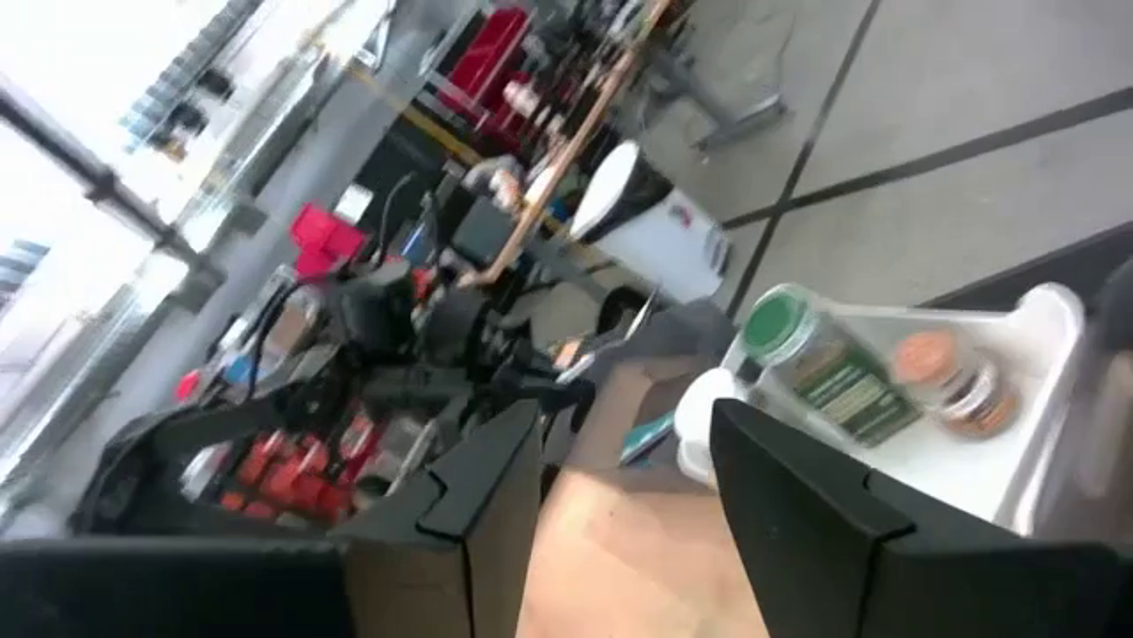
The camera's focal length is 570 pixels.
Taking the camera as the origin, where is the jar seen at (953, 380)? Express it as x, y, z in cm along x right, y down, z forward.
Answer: [18.8, 2.8, 27.8]
